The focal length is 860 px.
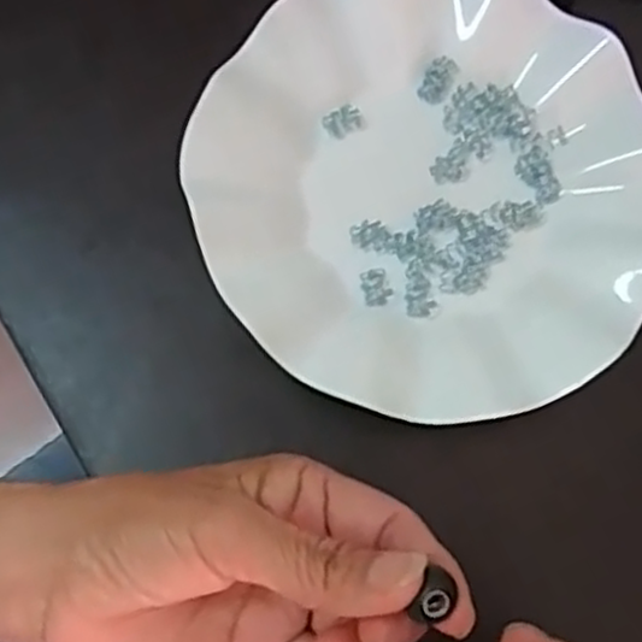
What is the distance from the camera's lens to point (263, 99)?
344 mm

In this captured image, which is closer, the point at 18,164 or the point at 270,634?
the point at 270,634

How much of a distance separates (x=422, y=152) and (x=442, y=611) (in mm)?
190

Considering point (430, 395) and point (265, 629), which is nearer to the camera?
point (265, 629)

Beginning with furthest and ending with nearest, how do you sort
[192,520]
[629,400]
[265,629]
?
1. [629,400]
2. [265,629]
3. [192,520]

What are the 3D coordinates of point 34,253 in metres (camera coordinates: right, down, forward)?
(-0.113, -0.027, 0.342)

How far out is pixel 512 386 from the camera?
31.9 cm

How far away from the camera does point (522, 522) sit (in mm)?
377

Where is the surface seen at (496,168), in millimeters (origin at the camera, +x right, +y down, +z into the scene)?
(72, -63, 352)

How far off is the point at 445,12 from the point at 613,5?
81 millimetres

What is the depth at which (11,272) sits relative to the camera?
34.0 cm

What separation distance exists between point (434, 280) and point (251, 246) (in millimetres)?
73

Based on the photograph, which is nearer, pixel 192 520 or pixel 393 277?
pixel 192 520

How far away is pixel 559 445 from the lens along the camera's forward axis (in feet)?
1.19

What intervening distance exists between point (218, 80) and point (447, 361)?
0.14 meters

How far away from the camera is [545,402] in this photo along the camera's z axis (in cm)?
31.4

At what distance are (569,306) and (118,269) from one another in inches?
7.03

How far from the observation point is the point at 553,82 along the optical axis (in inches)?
14.05

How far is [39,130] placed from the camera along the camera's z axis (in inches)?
14.30

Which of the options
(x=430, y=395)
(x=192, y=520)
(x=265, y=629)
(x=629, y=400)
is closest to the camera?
(x=192, y=520)

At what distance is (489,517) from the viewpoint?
37.9 centimetres

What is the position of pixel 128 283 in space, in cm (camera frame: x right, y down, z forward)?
(-7.7, -1.5, 34.5)

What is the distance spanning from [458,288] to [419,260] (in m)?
0.02
